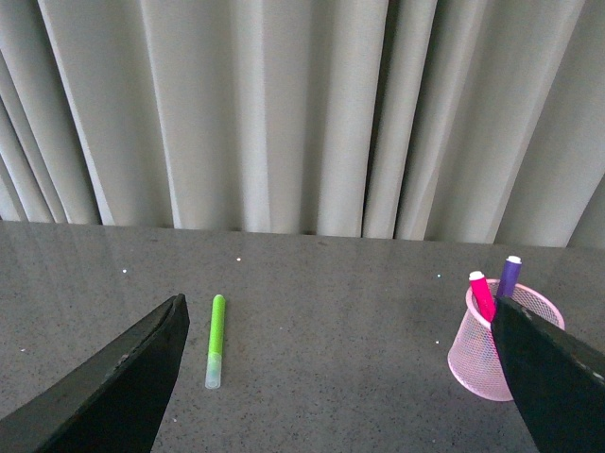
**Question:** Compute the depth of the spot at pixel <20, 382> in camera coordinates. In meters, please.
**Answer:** 0.390 m

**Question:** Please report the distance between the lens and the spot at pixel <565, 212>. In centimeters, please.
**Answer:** 63.8 cm

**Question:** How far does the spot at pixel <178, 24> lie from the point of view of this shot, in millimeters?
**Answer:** 493 mm

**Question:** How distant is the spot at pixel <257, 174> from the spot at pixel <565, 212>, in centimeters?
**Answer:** 52.6 cm

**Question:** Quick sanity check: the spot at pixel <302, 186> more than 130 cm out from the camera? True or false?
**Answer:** False

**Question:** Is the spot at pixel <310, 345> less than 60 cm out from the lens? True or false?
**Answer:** True

